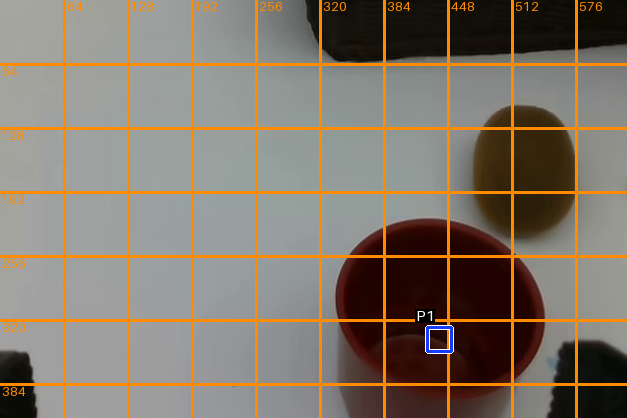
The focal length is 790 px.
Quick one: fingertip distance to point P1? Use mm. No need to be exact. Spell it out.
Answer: two hundred ninety-one millimetres
